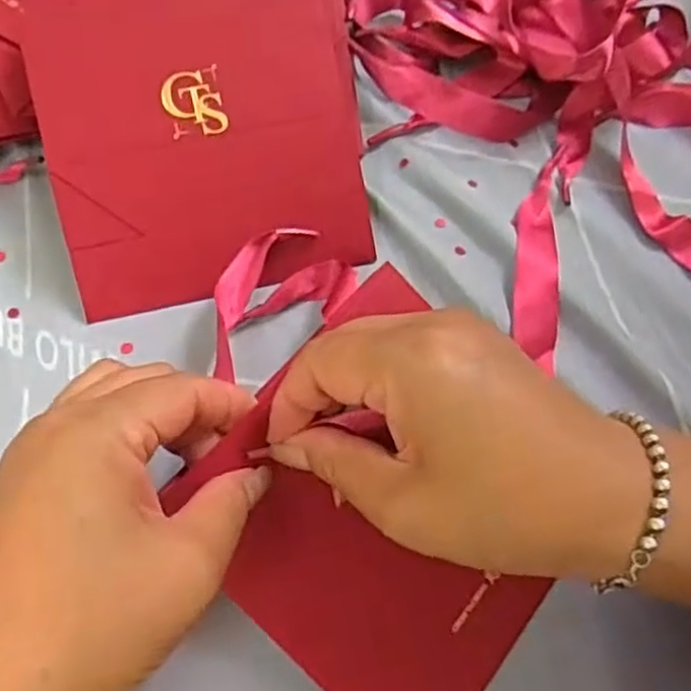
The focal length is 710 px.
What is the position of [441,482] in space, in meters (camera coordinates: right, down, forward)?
(0.029, 0.041, 0.214)

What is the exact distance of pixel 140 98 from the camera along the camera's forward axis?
319 millimetres

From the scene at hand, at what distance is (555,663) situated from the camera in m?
0.281

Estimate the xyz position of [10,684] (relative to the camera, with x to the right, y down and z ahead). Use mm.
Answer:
(-83, 84, 177)

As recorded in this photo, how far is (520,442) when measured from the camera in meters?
0.211

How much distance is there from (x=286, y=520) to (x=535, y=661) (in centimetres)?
11.1

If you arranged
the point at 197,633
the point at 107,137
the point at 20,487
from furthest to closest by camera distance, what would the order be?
the point at 107,137, the point at 197,633, the point at 20,487

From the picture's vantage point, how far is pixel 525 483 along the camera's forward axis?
0.688 ft

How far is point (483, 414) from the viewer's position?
0.680ft

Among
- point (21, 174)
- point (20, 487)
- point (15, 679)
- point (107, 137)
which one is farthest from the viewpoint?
point (21, 174)

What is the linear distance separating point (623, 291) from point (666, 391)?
0.185 ft

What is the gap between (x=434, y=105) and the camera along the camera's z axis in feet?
1.224

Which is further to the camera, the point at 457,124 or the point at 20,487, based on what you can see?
the point at 457,124

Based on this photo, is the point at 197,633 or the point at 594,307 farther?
the point at 594,307

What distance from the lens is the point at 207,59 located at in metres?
0.327

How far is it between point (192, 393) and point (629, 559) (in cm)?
14.2

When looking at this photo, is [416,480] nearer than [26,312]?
Yes

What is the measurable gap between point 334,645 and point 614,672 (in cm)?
11.1

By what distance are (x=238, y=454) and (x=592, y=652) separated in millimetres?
159

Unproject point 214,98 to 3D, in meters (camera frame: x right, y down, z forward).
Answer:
(-0.061, -0.115, 0.325)

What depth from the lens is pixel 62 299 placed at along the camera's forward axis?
0.327m

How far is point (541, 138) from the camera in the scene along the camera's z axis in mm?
392

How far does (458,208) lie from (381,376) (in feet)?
0.583
